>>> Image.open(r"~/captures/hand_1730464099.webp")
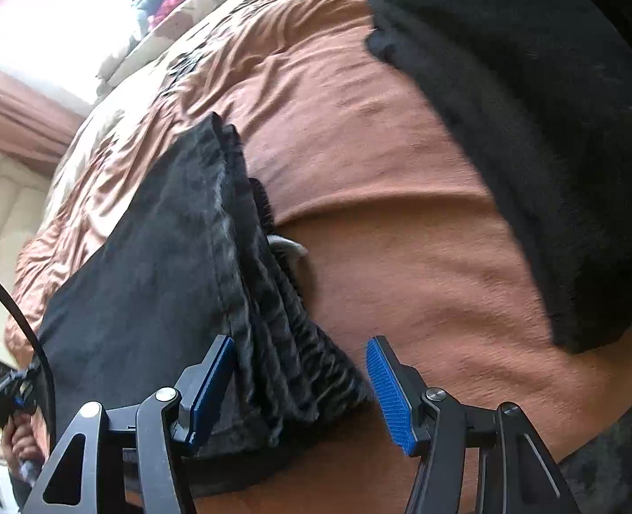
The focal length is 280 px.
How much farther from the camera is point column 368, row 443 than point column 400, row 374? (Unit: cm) 6.9
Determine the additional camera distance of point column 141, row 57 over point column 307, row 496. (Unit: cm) 83.8
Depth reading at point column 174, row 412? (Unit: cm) 6.1
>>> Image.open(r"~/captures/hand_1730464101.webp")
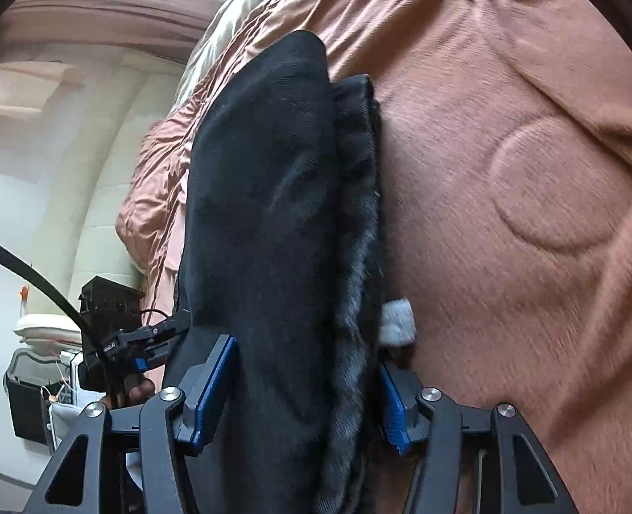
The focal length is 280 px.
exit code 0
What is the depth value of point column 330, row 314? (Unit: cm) 9.9
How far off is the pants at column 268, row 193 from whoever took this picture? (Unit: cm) 12.0
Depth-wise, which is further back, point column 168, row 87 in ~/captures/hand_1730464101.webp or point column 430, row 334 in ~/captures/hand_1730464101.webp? point column 168, row 87 in ~/captures/hand_1730464101.webp
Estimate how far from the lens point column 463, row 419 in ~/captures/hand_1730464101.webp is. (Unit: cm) 6.3
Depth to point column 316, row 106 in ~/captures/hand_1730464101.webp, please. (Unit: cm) 11.7
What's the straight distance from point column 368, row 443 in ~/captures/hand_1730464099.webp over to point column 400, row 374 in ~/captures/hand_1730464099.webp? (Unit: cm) 10.8
